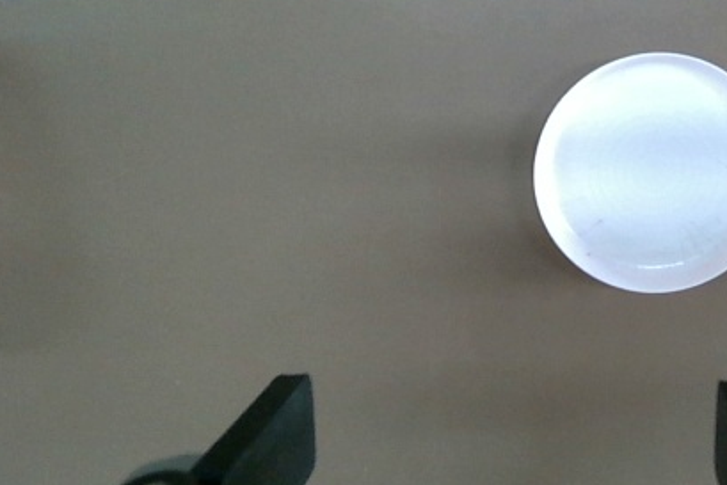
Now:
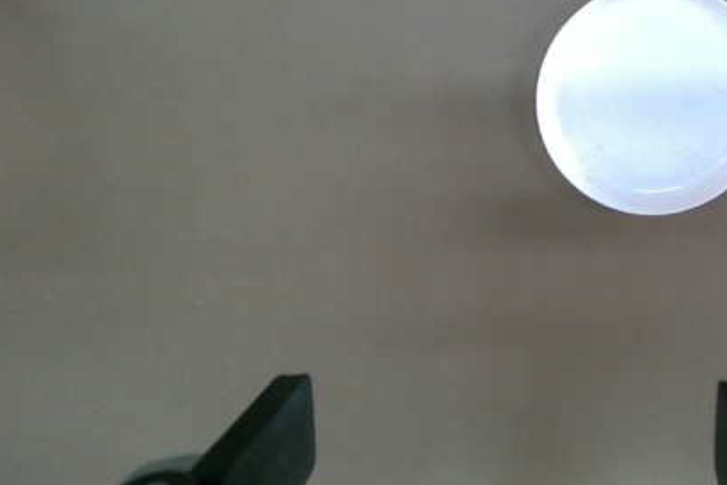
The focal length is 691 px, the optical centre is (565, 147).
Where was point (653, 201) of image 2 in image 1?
[655, 278]
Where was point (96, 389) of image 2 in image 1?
[66, 476]
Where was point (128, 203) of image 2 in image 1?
[109, 278]
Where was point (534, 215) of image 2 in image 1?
[531, 292]
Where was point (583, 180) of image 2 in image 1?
[583, 256]
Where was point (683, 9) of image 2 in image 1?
[684, 81]
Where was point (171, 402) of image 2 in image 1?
out of view
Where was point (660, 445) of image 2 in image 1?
out of view
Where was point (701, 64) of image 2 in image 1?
[703, 136]
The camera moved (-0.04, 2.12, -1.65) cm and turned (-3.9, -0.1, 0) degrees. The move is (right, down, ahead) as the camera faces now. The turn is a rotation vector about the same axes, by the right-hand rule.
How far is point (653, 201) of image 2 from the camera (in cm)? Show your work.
Same point in image 1: (655, 278)
Lens distortion: small
Without the rotation = (655, 278) rotated by (3.9, 0.1, 0) degrees = (655, 230)
Disparity in y = 230 - 201 = 29 px
Pixels from centre = 230 - 147 = 83 px
Depth = (focal length × move down - pixels from centre × move ahead) / disparity = (691 × 2.12 - 83 × (-1.65)) / 29 = (1464.92 - (-136.95)) / 29 = 1601.87 / 29 = 55.2 cm
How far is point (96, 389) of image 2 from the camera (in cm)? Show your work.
Same point in image 1: (66, 476)
Lens distortion: small
Without the rotation = (66, 476) rotated by (3.9, 0.1, 0) degrees = (82, 420)
Disparity in y = 420 - 389 = 31 px
Pixels from centre = 420 - 147 = 273 px
Depth = (focal length × move down - pixels from centre × move ahead) / disparity = (691 × 2.12 - 273 × (-1.65)) / 31 = (1464.92 - (-450.45)) / 31 = 1915.37 / 31 = 61.8 cm
